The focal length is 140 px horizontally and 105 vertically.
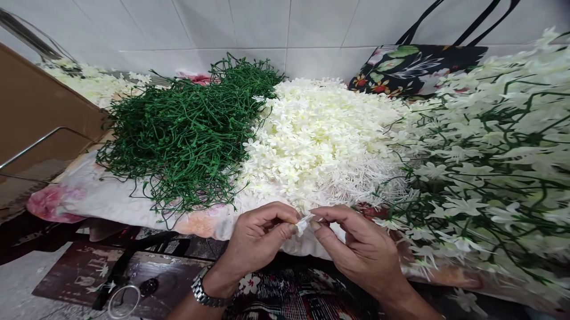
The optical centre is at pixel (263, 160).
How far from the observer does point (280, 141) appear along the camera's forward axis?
10.24 inches

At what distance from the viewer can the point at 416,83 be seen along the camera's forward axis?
342mm

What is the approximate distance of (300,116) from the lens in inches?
9.88

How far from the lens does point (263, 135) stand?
0.254 m

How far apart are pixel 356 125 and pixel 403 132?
0.086m

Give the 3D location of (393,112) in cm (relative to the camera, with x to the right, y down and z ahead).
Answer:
(33.8, -16.4, 36.6)

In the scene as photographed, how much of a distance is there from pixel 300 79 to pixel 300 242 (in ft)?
1.761

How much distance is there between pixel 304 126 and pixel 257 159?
0.113m

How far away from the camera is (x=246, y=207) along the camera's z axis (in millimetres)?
240

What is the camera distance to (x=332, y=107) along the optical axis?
27.0cm

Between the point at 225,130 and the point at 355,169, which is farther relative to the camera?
the point at 225,130

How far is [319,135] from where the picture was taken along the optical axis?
0.257 metres

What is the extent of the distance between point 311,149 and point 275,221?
161 millimetres

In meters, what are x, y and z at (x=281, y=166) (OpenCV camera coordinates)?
(0.034, 0.013, 0.256)

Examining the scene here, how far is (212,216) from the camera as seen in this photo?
24.0cm

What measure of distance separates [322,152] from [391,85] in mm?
351

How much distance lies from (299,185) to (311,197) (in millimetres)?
33

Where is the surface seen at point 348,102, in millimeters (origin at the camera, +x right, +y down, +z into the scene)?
(169, -153, 280)

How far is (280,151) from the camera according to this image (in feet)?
0.874
